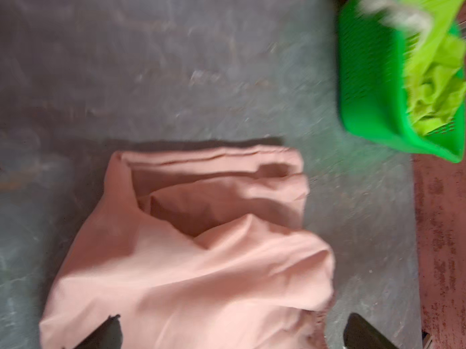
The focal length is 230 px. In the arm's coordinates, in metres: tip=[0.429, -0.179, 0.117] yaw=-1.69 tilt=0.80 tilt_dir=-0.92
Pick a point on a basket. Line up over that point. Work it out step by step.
Basket: at (373, 46)
Spot straight below the gripper: (162, 282)
Gap right in the image ≈ 0.272 m
Gap up in the image ≈ 0.255 m
Image right, in the arm's axes = (cos(yaw), sin(yaw)) = (cos(-1.69), sin(-1.69)) = (-0.119, -0.993)
Image up, in the arm's axes = (-sin(yaw), cos(yaw)) = (0.993, -0.119)
Move = gap right × image right + gap up × image up = 0.272 × (-0.119, -0.993) + 0.255 × (0.993, -0.119) = (0.221, -0.300) m
Goal = tip + move = (0.429, -0.179) + (0.221, -0.300) = (0.650, -0.479) m
Length of the move = √(0.221² + (-0.300)²) = 0.373 m
Lined up already (within 0.02 m)? 0.373 ≥ 0.02, so no
